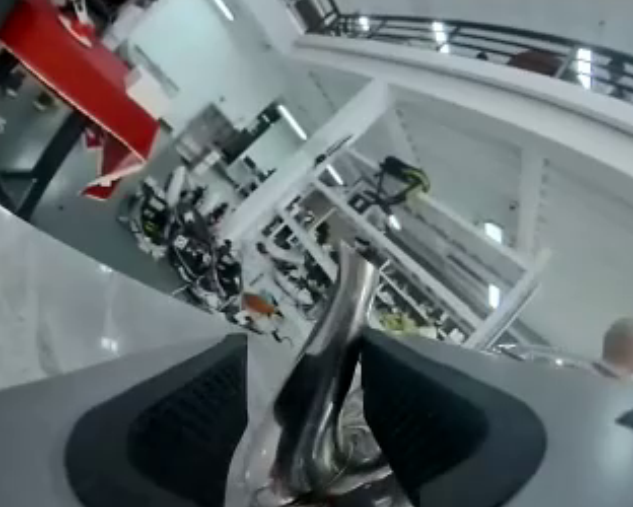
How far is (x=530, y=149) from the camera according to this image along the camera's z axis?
6.459 feet

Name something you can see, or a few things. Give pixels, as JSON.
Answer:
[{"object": "thin metal spout", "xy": [341, 313]}]

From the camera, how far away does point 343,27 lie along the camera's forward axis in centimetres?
418.4

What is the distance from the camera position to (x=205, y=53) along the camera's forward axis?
13.666ft

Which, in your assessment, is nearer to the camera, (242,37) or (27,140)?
(27,140)

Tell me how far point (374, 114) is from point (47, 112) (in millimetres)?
2842

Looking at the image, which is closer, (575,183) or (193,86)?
(575,183)

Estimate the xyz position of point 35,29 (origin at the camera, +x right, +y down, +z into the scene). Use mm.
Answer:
(-770, -562, 494)

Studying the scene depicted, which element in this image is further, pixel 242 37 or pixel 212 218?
pixel 242 37

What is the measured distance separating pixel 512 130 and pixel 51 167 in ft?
9.183

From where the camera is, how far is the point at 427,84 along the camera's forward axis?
2.397 m

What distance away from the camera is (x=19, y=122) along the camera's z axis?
1.286 metres

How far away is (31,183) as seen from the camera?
0.999m

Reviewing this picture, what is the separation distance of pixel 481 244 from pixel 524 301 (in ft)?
1.778

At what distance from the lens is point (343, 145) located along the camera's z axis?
8.944 ft

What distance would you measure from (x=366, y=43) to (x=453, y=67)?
50.73 inches

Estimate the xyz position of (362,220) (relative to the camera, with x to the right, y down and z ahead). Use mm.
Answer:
(365, -260, 2434)

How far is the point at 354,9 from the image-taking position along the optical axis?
18.474ft
